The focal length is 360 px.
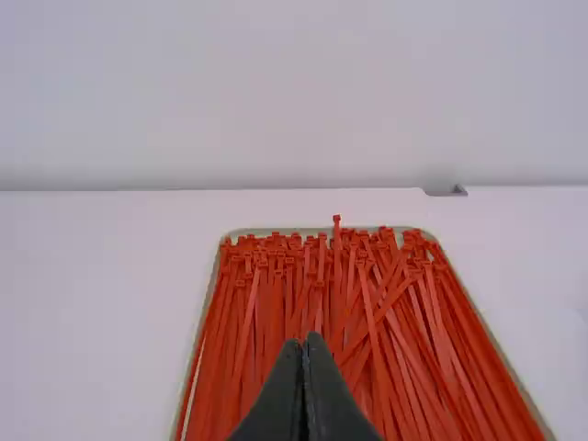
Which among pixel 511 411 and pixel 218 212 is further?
pixel 218 212

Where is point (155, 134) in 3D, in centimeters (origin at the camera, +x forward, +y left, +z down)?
(53.5, 21.9, -13.4)

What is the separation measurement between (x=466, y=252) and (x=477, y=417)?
223mm

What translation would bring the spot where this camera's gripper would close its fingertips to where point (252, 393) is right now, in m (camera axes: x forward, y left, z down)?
(0.170, 0.037, 0.092)

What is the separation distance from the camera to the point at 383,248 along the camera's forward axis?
0.40 m

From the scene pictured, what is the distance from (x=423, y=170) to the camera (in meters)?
0.58

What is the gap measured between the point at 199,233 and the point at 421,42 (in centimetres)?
39.3

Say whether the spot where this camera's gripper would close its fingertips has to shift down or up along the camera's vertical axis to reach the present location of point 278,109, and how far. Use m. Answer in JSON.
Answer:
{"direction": "up", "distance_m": 0.202}

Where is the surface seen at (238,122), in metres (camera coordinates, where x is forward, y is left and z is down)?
(0.532, 0.094, -0.151)

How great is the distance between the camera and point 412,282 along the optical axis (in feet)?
1.16

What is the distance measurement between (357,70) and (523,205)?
0.32m

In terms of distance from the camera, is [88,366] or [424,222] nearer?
[88,366]

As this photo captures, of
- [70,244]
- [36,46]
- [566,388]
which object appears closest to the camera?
[566,388]

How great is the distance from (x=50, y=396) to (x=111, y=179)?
37.6 cm

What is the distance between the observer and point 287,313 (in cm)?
32.4

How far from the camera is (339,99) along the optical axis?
52.2 centimetres

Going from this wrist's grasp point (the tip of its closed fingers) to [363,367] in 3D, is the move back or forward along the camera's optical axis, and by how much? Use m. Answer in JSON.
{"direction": "forward", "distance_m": 0.185}

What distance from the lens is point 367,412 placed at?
252 mm

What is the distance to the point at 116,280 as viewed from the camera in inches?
14.89

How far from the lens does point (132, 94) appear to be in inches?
19.83

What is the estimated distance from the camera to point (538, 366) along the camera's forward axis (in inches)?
11.82

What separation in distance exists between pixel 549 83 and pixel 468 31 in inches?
6.08

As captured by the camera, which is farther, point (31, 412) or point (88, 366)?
point (88, 366)

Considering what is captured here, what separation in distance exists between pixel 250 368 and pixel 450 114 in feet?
1.52

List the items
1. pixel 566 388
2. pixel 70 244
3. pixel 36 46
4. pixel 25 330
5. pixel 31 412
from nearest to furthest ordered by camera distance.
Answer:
pixel 31 412 → pixel 566 388 → pixel 25 330 → pixel 70 244 → pixel 36 46

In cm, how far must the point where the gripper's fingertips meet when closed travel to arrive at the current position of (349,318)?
23.2

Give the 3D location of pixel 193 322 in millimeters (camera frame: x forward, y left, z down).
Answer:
(332, 101, 91)
